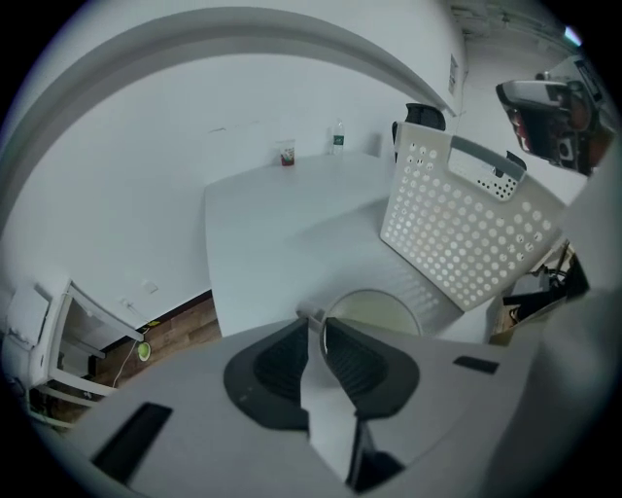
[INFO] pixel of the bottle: (337, 139)
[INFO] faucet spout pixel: No faucet spout in view
